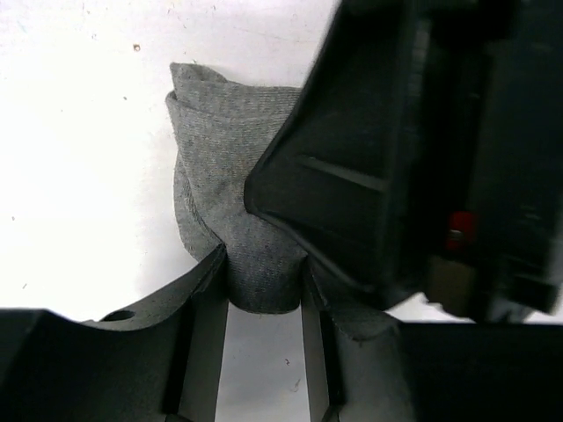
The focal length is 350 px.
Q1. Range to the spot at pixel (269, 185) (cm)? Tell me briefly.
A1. It's about 11.7 centimeters away.

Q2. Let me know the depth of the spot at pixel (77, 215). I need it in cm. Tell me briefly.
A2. That's 14.5 centimeters.

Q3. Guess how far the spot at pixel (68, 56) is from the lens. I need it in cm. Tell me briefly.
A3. Around 14.1 centimeters.

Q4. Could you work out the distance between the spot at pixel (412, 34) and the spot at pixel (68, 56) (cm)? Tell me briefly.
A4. They're about 14.3 centimeters apart.

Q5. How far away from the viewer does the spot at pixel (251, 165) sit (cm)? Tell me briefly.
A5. That's 12.6 centimeters.

